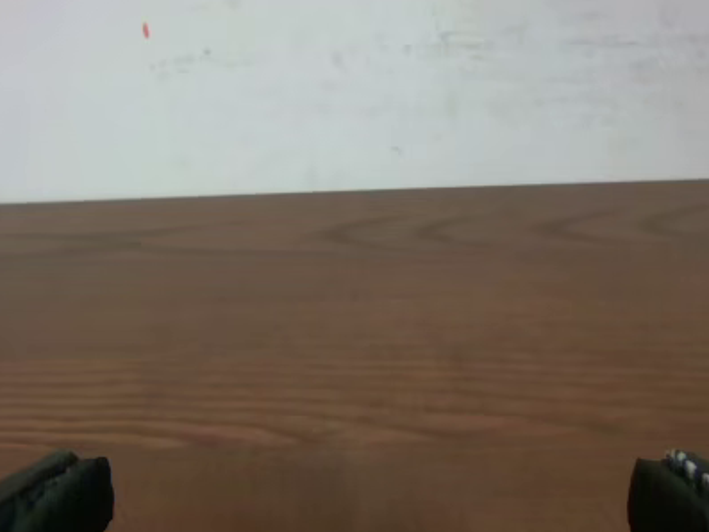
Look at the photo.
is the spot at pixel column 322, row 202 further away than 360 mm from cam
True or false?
True
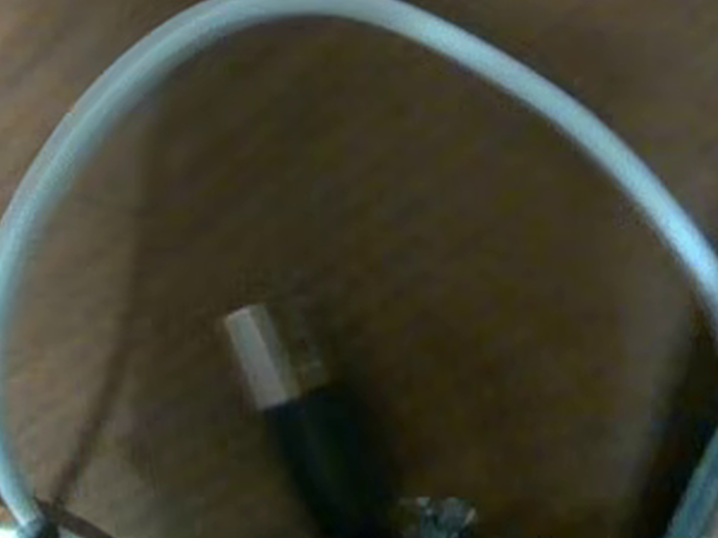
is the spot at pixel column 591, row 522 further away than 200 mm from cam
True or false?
False
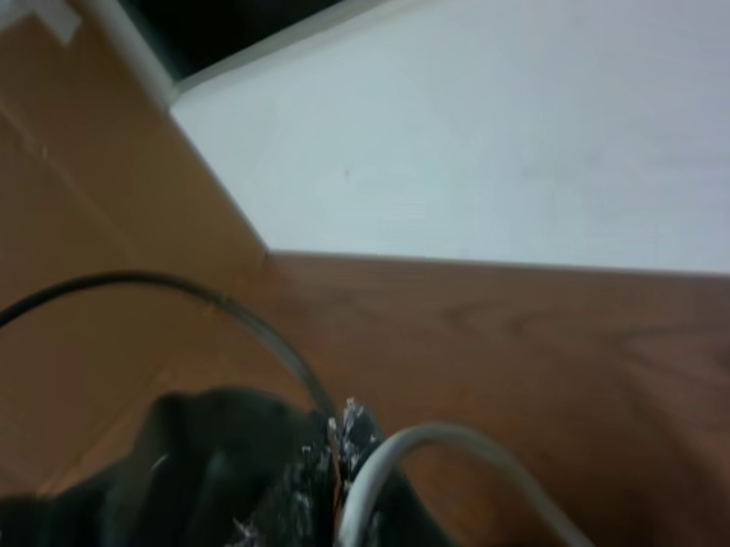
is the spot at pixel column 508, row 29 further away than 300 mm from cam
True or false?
True
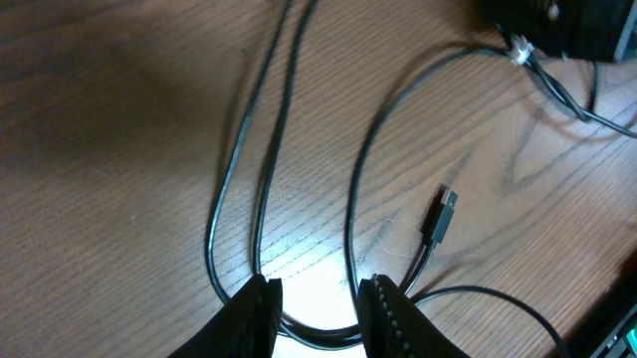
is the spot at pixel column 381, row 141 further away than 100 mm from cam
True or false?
True
